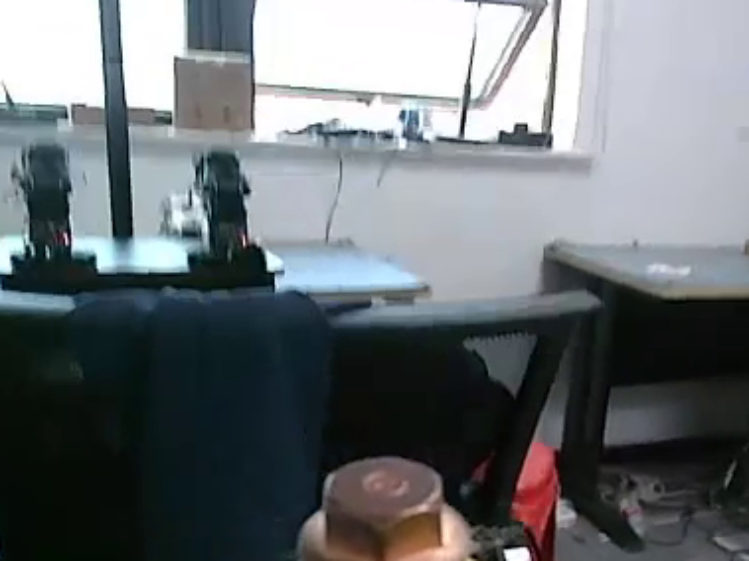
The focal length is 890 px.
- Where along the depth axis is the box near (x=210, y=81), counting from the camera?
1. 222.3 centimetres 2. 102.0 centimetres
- 1. 222.3 centimetres
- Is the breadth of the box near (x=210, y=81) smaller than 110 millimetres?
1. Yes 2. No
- 2. No
